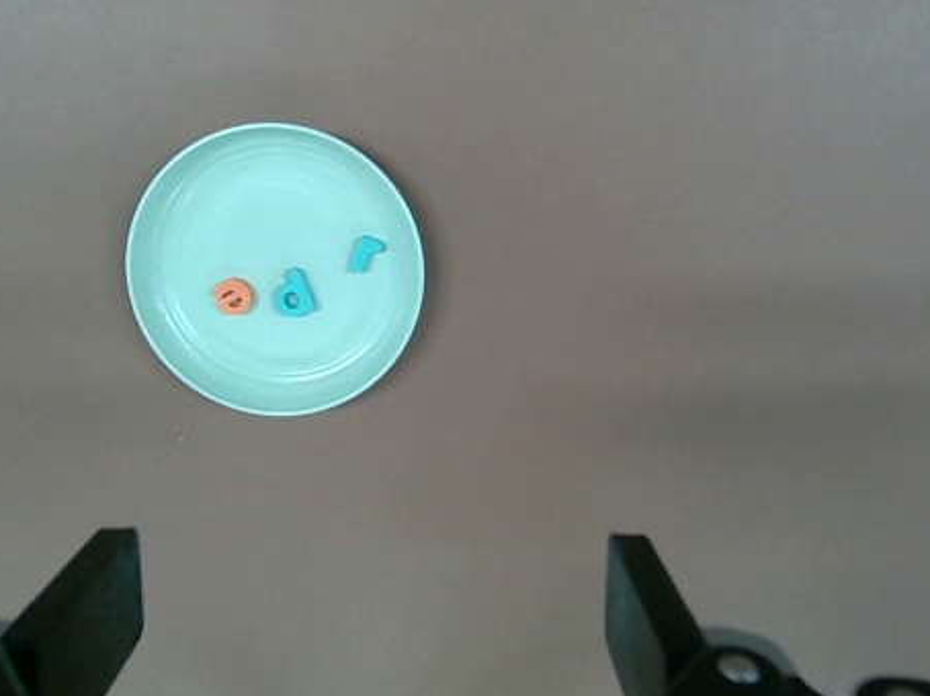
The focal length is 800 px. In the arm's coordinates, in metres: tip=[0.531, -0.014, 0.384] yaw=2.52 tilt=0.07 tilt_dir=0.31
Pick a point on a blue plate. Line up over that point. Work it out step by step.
Blue plate: pixel (261, 203)
Where the gripper would land: (434, 255)
Error right in the picture ≈ -0.116 m
Error up in the picture ≈ 0.038 m
Picture right, in the arm's axes = (cos(yaw), sin(yaw)) = (cos(2.52), sin(2.52)) = (-0.813, 0.582)
Picture up, in the arm's axes = (-sin(yaw), cos(yaw)) = (-0.582, -0.813)
Move = error right × picture right + error up × picture up = -0.116 × (-0.813, 0.582) + 0.038 × (-0.582, -0.813) = (0.072, -0.098) m
Target = tip + move = (0.531, -0.014) + (0.072, -0.098) = (0.603, -0.112) m
Length of the move = √(0.072² + (-0.098)²) = 0.122 m
Already lined up (within 0.02 m)? 0.122 ≥ 0.02, so no
